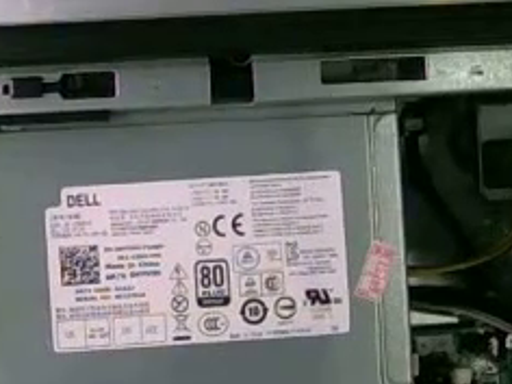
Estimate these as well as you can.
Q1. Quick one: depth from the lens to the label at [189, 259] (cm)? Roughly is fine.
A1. 22 centimeters

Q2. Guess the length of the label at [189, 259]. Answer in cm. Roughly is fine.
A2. 8 centimeters

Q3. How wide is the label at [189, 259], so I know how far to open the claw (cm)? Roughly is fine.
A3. 4 centimeters

